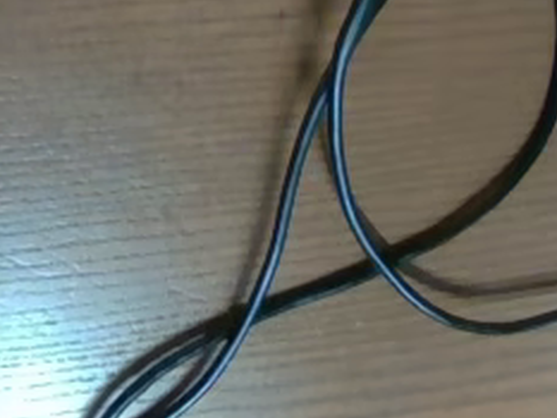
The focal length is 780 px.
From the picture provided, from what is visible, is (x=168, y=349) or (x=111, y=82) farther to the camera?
(x=168, y=349)

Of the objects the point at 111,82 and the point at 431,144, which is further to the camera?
the point at 431,144

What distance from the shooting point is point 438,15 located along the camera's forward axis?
26.5 cm

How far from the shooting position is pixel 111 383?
0.250 meters

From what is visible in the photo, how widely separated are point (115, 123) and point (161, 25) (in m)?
0.032

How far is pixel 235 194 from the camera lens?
25.2 centimetres

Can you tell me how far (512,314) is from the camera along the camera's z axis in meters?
0.306

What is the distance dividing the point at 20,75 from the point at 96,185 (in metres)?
0.039

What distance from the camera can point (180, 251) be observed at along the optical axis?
249mm

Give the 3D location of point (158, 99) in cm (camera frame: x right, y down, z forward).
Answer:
(-3.7, -3.3, 23.5)

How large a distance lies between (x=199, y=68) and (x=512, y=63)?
11.4 centimetres

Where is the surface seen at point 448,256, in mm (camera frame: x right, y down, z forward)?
(61, 18, 289)

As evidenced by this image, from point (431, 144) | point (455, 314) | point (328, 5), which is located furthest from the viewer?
point (455, 314)

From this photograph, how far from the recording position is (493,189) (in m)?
0.289

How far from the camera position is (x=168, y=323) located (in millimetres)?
253

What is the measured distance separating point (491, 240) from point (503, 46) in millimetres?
70

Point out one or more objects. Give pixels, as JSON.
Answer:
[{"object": "long black cable", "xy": [398, 263]}]

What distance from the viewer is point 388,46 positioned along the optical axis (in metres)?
0.260
